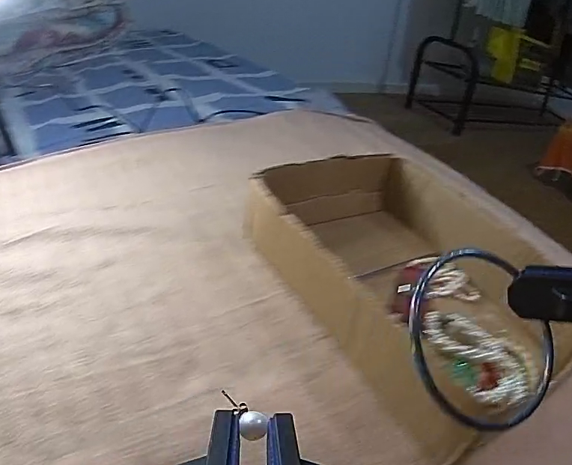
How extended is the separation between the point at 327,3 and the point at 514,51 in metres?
0.928

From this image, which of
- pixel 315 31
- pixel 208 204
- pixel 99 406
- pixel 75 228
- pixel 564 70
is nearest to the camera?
pixel 99 406

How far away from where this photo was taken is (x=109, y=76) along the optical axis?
0.884 m

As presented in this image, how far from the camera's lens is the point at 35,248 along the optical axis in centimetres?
35.4

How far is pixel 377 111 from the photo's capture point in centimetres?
197.3

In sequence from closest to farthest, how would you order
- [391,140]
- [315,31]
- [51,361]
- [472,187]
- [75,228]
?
[51,361] < [75,228] < [472,187] < [391,140] < [315,31]

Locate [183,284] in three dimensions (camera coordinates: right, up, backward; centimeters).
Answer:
(-7.7, -3.9, -34.1)

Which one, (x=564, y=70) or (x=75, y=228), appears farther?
(x=564, y=70)

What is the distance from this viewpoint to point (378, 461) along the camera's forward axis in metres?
0.236

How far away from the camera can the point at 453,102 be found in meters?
2.280

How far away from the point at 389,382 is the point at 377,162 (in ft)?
0.789

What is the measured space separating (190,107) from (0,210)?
39.9cm

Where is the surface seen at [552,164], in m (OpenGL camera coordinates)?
(1.037, 0.303, -1.589)

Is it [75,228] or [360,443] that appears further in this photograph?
[75,228]

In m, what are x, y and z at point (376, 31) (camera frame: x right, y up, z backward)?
(0.443, 0.985, -2.069)

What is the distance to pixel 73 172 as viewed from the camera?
0.469 m

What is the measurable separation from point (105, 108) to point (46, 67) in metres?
0.400

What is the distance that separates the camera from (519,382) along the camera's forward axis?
271 mm

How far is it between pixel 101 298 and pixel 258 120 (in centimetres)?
40.3

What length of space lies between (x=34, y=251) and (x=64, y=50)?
829 millimetres

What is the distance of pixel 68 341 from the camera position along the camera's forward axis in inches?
10.90

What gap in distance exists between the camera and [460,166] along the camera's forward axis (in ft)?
5.212

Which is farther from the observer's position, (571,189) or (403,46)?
(403,46)
